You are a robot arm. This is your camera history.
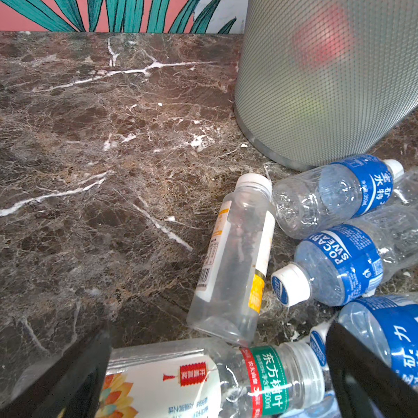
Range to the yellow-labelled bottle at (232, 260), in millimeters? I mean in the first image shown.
about 199 mm

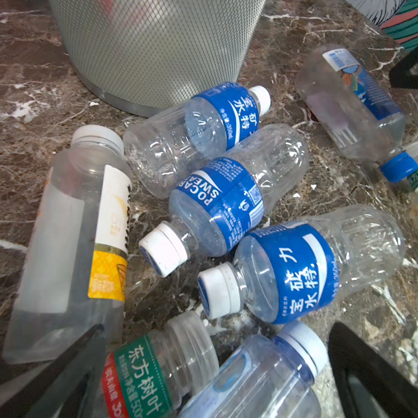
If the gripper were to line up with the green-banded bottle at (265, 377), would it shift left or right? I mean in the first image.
right

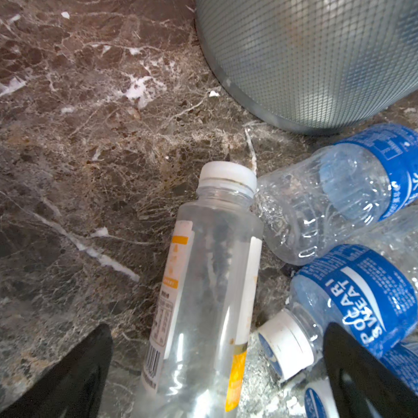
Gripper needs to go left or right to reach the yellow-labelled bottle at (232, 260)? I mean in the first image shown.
right

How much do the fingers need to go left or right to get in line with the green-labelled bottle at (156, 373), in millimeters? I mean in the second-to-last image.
left: 30 mm

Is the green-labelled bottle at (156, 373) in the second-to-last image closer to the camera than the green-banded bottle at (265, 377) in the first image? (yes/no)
yes

